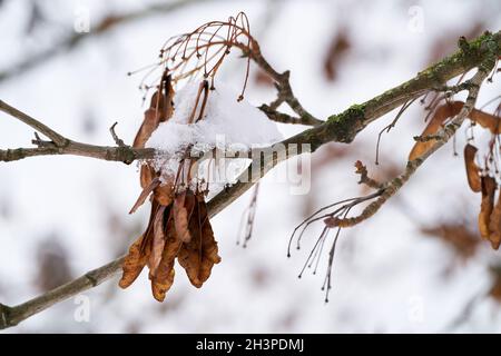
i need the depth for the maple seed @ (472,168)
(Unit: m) around 0.48 metres
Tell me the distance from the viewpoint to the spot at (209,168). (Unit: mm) around 443 millimetres
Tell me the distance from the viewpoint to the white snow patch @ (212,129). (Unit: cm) around 44 centimetres
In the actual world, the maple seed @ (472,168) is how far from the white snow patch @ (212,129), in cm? around 14 centimetres
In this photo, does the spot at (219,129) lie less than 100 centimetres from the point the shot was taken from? yes
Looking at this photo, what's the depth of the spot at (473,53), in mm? around 461 millimetres
